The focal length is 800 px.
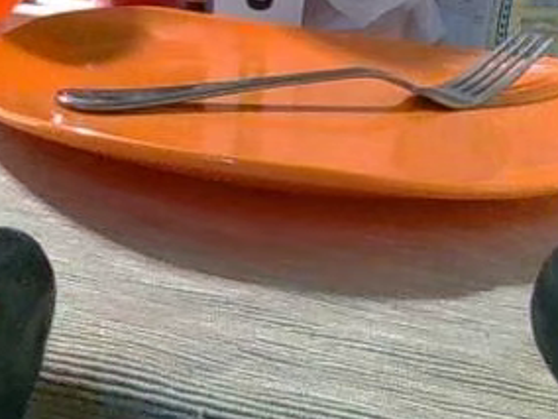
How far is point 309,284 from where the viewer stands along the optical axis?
6.18 inches

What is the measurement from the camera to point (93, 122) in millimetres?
234

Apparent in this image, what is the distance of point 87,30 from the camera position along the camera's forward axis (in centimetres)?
33.6

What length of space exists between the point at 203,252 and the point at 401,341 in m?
0.05

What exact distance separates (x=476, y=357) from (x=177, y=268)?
0.06m

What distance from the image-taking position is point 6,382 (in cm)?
8.7

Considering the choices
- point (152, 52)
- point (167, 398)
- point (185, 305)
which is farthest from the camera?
point (152, 52)

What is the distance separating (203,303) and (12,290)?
0.06 meters

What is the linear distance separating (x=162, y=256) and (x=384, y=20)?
30.9 cm

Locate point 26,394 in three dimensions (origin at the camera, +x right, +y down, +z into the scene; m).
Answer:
(-0.031, 0.022, 0.095)

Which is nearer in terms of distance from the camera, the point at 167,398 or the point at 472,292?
the point at 167,398

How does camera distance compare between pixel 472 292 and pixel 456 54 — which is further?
pixel 456 54

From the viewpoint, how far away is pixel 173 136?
0.23m

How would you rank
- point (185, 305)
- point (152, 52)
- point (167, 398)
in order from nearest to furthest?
point (167, 398) < point (185, 305) < point (152, 52)

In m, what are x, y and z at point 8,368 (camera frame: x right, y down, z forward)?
(-0.030, 0.018, 0.087)

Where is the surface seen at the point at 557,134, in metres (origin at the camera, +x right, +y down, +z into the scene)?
(0.088, -0.024, 0.258)

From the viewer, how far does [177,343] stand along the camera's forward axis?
0.428 feet

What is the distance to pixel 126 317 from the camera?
0.14 meters

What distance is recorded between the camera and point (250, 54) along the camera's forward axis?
0.34 m

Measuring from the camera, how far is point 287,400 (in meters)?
0.12

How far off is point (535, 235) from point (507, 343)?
60 millimetres
